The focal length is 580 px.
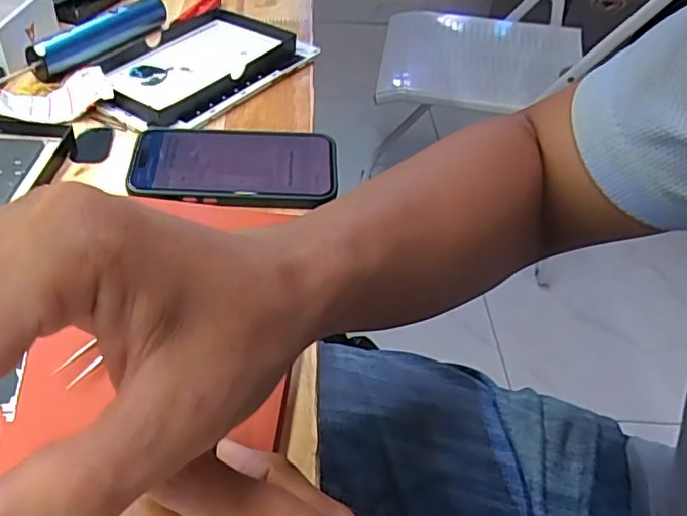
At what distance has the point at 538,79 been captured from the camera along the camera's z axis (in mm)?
1321

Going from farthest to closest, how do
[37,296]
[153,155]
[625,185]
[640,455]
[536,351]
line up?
[536,351] → [640,455] → [153,155] → [625,185] → [37,296]

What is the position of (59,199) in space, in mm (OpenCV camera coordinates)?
(-63, -13, 120)

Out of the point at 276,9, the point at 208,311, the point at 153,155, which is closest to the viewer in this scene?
the point at 208,311

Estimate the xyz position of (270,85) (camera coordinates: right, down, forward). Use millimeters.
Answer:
(-70, -150, 529)

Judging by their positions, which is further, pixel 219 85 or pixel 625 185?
pixel 219 85

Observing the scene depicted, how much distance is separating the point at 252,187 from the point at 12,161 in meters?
0.182

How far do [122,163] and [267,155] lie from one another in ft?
0.369

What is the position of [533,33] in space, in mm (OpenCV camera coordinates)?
(350, -434, 1308)

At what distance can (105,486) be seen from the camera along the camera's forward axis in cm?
11.3

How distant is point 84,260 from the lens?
0.118m

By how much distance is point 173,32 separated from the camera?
0.549 metres

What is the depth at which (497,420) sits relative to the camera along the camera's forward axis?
483 millimetres

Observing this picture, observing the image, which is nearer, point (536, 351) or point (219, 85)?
point (219, 85)

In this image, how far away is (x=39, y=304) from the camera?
114mm

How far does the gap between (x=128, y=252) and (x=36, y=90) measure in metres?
0.445

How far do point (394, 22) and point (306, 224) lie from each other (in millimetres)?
1211

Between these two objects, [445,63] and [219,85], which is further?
[445,63]

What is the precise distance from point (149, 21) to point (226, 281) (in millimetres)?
505

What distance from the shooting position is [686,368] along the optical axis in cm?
119.0

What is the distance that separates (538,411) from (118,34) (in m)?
0.493

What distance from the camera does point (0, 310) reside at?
11.0 cm

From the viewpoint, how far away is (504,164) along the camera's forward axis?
0.328 meters
